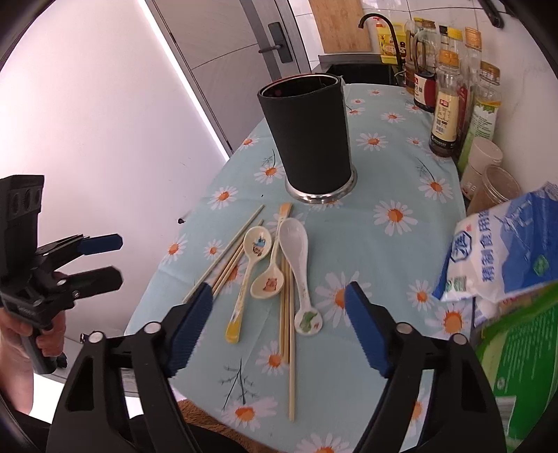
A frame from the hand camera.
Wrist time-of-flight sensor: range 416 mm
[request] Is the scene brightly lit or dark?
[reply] Brightly lit
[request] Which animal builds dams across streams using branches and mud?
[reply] The beaver
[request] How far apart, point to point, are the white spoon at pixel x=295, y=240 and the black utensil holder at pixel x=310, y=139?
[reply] I get 4.9 inches.
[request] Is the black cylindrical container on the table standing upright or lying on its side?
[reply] Standing upright
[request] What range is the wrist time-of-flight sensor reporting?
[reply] 416 mm
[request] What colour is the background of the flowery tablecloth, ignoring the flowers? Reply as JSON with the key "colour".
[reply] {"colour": "grey-blue"}
